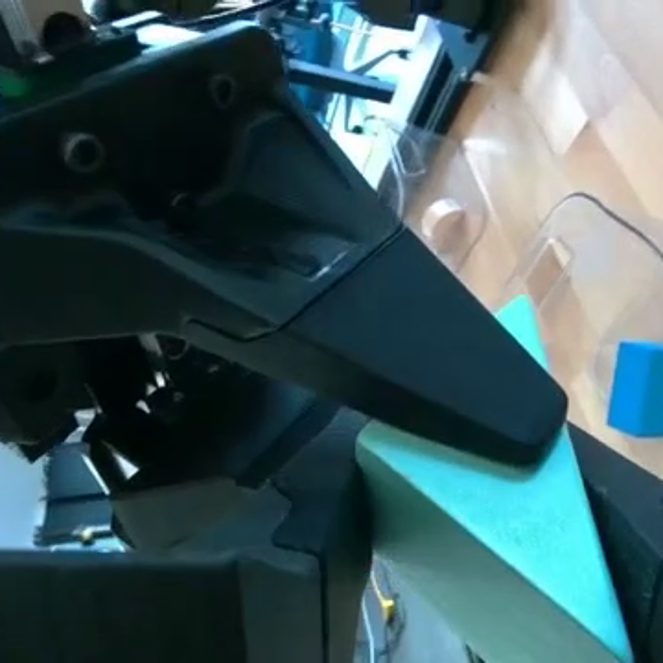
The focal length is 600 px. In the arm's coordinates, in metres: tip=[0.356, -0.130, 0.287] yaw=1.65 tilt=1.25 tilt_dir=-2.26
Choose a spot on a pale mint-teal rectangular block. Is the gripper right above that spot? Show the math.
Pale mint-teal rectangular block: at (494, 507)
Where the gripper would land: right of the picture
Error right in the picture ≈ 0.034 m (as if seen from straight overhead; perspective puts the point's pixel left of the landing spot)
Error up in the picture ≈ -0.015 m
Picture right, in the arm's axes = (cos(yaw), sin(yaw)) = (cos(1.65), sin(1.65)) = (-0.079, 0.997)
Picture up, in the arm's axes = (-sin(yaw), cos(yaw)) = (-0.997, -0.079)
Move = error right × picture right + error up × picture up = 0.034 × (-0.079, 0.997) + (-0.015) × (-0.997, -0.079) = (0.012, 0.035) m
Target = tip + move = (0.356, -0.130) + (0.012, 0.035) = (0.368, -0.095) m
Length of the move = √(0.012² + 0.035²) = 0.037 m
Lined up (within 0.02 m)? 0.037 ≥ 0.02, so no
